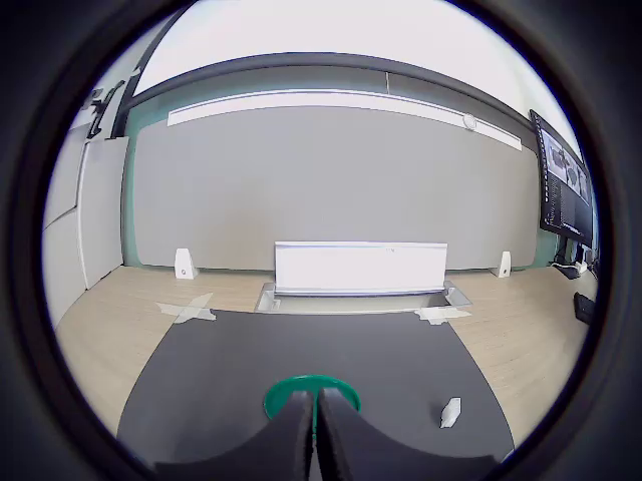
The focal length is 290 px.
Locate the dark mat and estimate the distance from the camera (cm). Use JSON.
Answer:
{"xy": [201, 390], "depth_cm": 22.0}

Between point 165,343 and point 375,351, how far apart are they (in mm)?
268

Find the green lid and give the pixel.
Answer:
(312, 387)

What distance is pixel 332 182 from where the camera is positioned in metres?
0.470

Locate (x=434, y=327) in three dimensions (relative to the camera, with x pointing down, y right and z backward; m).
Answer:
(0.110, 0.155, -0.355)

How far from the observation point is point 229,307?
40.4 centimetres

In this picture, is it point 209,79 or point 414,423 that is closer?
point 414,423

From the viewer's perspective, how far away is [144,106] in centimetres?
43.3

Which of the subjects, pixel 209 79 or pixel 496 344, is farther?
pixel 209 79

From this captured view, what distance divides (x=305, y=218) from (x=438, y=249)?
0.251 m

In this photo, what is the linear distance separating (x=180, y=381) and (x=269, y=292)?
0.259 m

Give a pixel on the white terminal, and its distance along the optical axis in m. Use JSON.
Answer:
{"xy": [451, 412], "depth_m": 0.173}

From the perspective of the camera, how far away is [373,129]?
0.443m

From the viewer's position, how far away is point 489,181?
0.468m

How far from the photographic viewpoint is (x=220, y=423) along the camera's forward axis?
180 millimetres

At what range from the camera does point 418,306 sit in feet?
1.597

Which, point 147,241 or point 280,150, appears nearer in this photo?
point 280,150

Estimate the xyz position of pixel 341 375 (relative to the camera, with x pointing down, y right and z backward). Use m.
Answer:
(0.133, 0.018, -0.270)

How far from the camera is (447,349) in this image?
0.981 ft

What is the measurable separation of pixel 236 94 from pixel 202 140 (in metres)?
0.118
